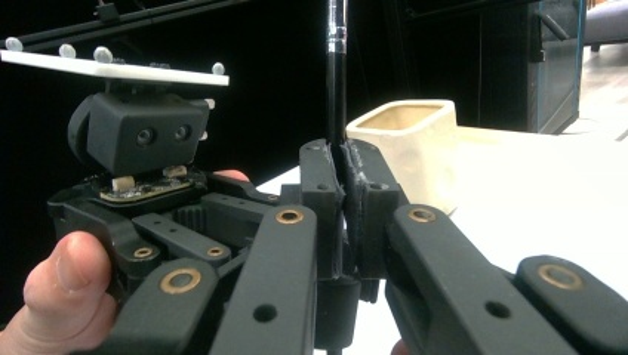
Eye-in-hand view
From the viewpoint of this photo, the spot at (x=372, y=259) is 0.086 metres away.
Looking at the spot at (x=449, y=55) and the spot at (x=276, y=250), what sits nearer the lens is the spot at (x=276, y=250).
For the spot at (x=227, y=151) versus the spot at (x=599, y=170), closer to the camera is the spot at (x=599, y=170).
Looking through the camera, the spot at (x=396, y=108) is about 0.334 metres away.
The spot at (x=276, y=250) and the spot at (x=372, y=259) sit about 0.034 metres from each other.
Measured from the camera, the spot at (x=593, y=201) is 0.284 metres away.
